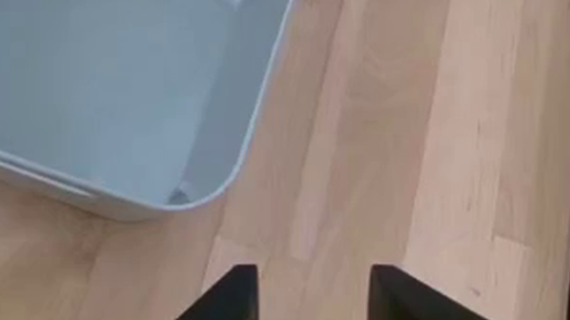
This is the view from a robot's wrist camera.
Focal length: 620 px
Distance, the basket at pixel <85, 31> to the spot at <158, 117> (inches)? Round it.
2 inches
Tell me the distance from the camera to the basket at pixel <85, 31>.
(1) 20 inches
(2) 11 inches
2
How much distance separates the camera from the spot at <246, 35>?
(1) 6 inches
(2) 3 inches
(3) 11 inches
3
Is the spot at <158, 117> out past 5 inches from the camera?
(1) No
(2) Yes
2
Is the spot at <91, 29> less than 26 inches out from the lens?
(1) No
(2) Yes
2
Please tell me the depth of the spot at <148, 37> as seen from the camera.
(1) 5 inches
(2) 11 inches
2
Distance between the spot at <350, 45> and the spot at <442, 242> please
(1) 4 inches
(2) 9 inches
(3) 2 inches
1
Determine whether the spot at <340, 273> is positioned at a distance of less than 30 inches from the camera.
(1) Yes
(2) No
1
